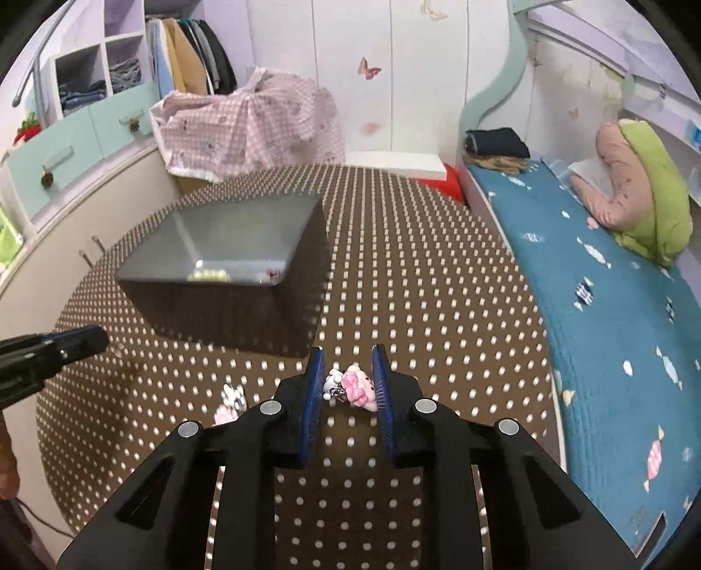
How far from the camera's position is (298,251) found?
144 millimetres

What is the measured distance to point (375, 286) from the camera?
21.4 centimetres

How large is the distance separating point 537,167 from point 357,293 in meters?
1.600

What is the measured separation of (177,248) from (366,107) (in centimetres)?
144.3

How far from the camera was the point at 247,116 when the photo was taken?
686 mm

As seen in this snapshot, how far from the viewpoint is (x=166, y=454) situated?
0.163ft

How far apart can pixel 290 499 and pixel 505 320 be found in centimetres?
18.5

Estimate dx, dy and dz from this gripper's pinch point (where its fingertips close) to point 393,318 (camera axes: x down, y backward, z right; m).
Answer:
(-0.017, -0.062, 0.033)

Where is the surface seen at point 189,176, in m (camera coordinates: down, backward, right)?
(-0.436, -0.838, -0.592)

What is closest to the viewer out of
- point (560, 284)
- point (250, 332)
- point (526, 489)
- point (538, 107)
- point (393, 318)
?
point (526, 489)

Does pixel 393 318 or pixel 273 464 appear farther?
pixel 393 318

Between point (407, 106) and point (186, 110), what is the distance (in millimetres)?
1106

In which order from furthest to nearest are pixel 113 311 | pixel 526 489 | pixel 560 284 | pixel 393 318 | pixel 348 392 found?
pixel 560 284, pixel 113 311, pixel 393 318, pixel 348 392, pixel 526 489

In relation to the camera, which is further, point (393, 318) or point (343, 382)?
point (393, 318)

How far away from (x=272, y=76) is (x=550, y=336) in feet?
5.238

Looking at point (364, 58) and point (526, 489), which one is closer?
point (526, 489)

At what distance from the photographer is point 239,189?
0.385 meters

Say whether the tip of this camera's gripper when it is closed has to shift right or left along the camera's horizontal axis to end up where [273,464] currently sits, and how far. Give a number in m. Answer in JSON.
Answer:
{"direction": "left", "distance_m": 0.021}

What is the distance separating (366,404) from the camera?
0.121 metres

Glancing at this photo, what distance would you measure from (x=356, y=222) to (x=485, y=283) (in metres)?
0.146

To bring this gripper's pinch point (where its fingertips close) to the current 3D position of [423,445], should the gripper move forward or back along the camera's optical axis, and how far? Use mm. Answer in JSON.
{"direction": "back", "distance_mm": 66}

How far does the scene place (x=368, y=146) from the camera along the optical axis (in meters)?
1.416

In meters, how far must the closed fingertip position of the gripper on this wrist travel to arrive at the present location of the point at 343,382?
0.009

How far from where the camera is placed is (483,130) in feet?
3.589

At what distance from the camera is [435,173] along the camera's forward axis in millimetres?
1171

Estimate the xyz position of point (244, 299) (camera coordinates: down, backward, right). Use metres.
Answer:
(0.004, -0.134, -0.053)

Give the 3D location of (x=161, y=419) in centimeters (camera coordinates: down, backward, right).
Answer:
(8.8, -14.0, -12.8)
